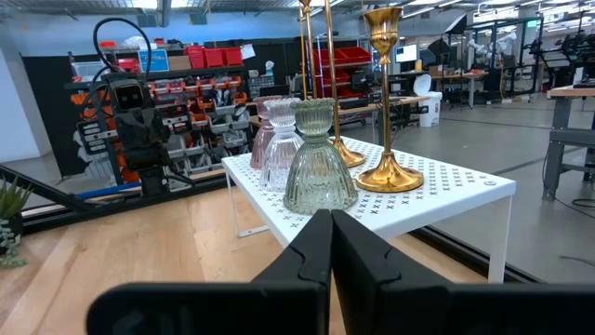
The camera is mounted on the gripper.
Query: Hey, which is nearer the camera, the spot at pixel (235, 269) or the spot at pixel (532, 47)?
Options: the spot at pixel (235, 269) | the spot at pixel (532, 47)
Result: the spot at pixel (235, 269)
Query: For this image, determine the depth of the spot at pixel (529, 89).
Options: 5.31 m | 10.07 m
Result: 5.31 m
Query: Can you tell if the spot at pixel (61, 95) is closer to the camera than the spot at pixel (482, 139)?
Options: Yes | No
Result: Yes
Query: Need depth of the spot at pixel (77, 101) from the camera.
Options: 2.29 m | 4.40 m | 8.46 m
Result: 2.29 m
Query: Estimate the distance between the camera and the spot at pixel (97, 185).
Options: 2.79 m | 5.08 m | 9.24 m
Result: 2.79 m
Query: how far is the spot at pixel (97, 185) from the spot at pixel (482, 139) in real life
Options: 4.32 m | 2.12 m
Result: 4.32 m
